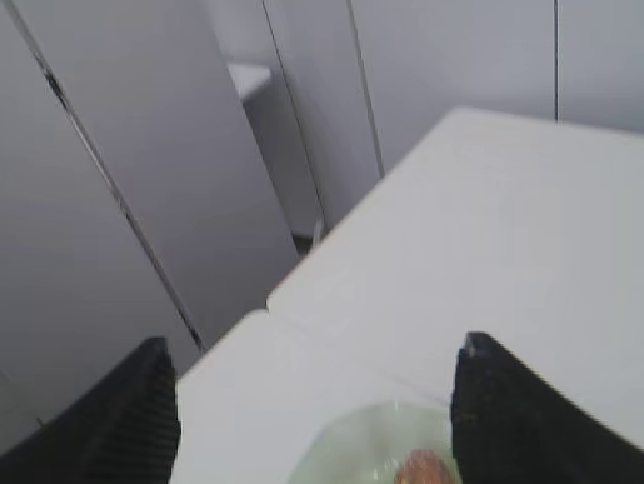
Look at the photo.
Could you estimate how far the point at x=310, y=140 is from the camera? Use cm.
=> 181 cm.
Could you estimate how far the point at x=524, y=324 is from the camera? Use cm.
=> 82 cm.
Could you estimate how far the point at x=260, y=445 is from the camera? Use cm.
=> 78 cm.
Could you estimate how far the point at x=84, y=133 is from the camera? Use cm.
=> 123 cm.
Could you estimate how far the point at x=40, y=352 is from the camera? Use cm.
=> 130 cm.
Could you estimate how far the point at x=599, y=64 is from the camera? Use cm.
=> 100 cm.
